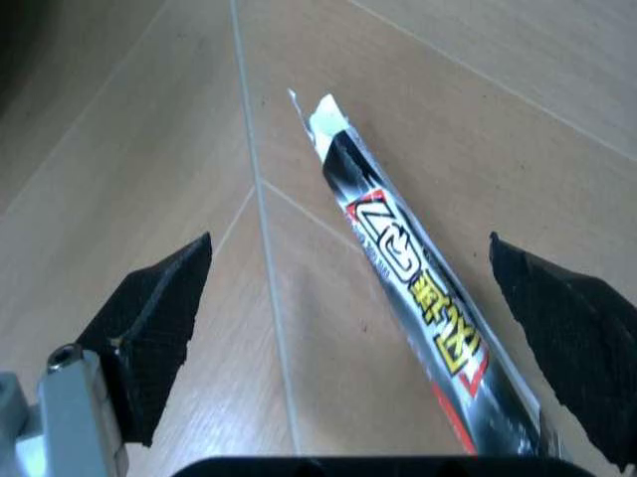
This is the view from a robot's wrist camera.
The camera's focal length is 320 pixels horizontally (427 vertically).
How much distance separates the camera from the point at (39,38)?
The point at (39,38) has a depth from the camera of 27.4 cm.
What depth would a depth sensor at the camera report for the point at (129,238)?
The point at (129,238) lies at roughly 22.4 cm from the camera.
Not the pixel distance, the real one: how far is the point at (129,238) from the point at (121,260)?
A straight line from the point at (129,238) to the point at (121,260) would be 1.3 cm long.
Could you estimate how far the point at (581,408) is from the camera?
The estimated depth of the point at (581,408) from the camera is 8.2 cm.
